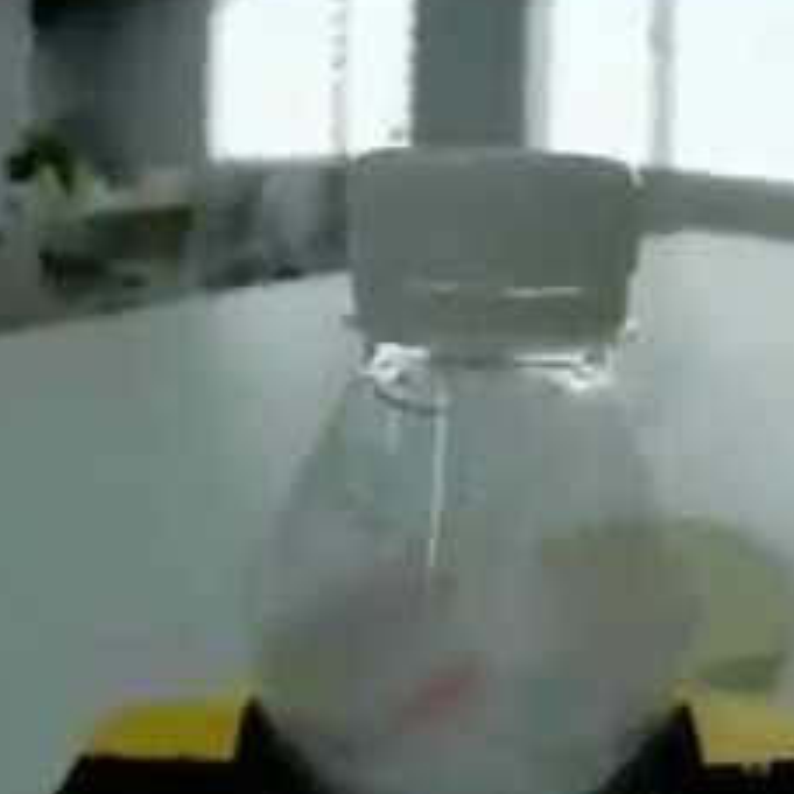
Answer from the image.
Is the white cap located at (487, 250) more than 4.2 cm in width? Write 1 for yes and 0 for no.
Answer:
0
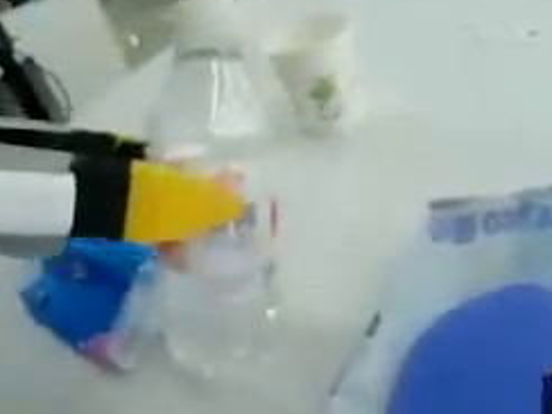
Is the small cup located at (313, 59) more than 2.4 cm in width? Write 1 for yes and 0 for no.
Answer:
1
